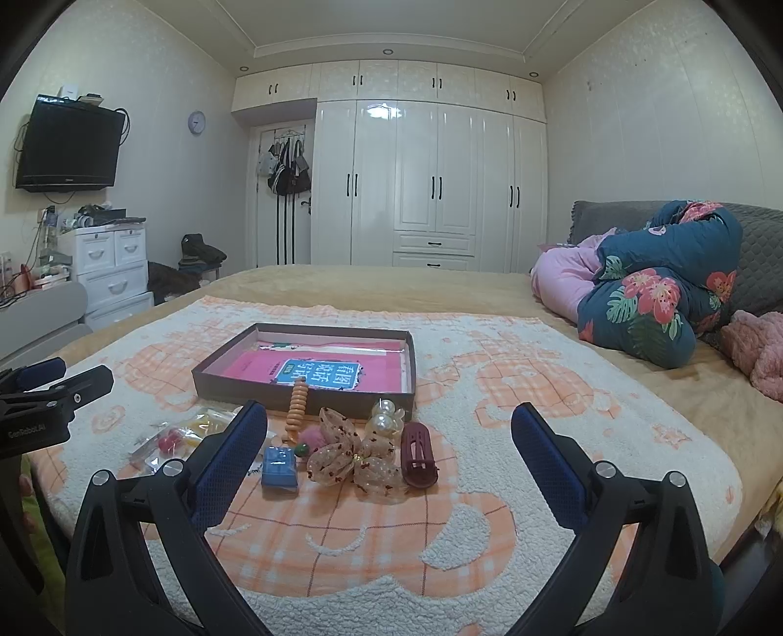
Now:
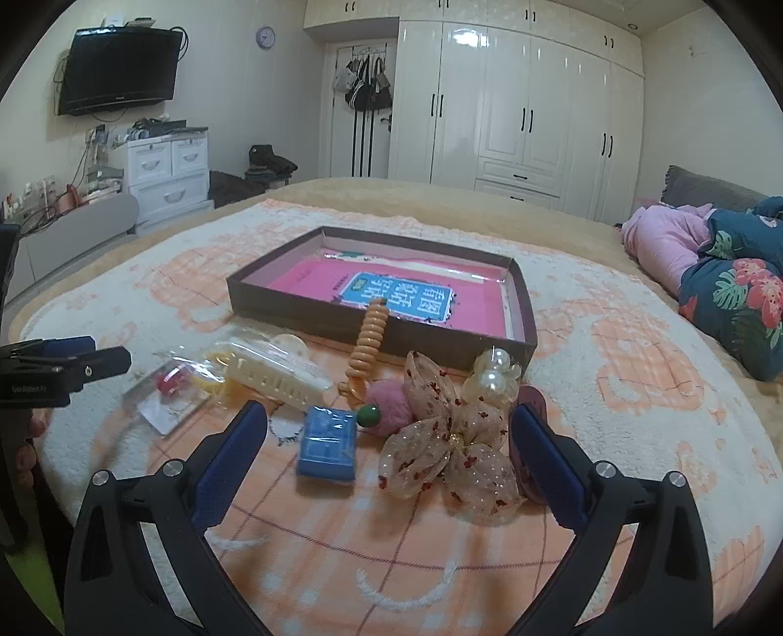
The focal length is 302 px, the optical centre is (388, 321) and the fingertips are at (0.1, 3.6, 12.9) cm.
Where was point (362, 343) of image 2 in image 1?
[293, 408]
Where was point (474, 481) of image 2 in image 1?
[369, 476]
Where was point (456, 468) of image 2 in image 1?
[358, 472]
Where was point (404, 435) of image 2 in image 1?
[320, 452]
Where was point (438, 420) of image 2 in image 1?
[341, 444]
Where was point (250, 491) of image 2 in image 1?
[235, 501]
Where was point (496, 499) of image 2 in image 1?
[385, 485]
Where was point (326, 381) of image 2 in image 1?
[273, 432]
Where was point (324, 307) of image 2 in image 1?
[265, 388]
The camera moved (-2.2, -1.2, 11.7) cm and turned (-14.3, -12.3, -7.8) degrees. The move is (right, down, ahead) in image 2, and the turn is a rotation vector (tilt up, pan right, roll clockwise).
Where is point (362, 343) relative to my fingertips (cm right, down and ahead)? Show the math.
Match in image 1: (293, 408)
Lens distortion: too large to triangulate
Depth by eye ≈ 21.9 cm
Right of the camera = (x - centre x) * depth / focal length = (362 - 388) * 21.9 / 302 = -1.9 cm
Down from the camera = (y - centre y) * depth / focal length = (343 - 321) * 21.9 / 302 = 1.6 cm
From the fingertips = (right, down, depth) - fingertips = (-1.9, 1.6, 21.9) - (0.1, 3.6, 12.9) = (-2.0, -2.0, 9.0) cm
Between the fingers? no
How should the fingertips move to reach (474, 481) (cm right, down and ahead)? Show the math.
Match in image 1: (369, 476)
Lens distortion: noticeable, but triangulation still works here
Corrected for the turn = (369, 476) rotated by (14.3, 12.3, 7.8) degrees = (419, 391)
Parallax in y = 391 - 481 = -90 px
Pixels from centre = 391 - 321 = 70 px
Depth = (focal length * move down - pixels from centre * move ahead) / parallax = (302 * (-1.2) - 70 * 11.7) / (-90) = (-362.4 - 819) / (-90) = -1181.4 / (-90) = 13.1 cm
Right of the camera ≈ 4.3 cm
Down from the camera ≈ 8.0 cm
From the fingertips = (right, down, depth) - fingertips = (4.3, 8.0, 13.1) - (0.1, 3.6, 12.9) = (4.2, 4.4, 0.2) cm
Between the fingers? no
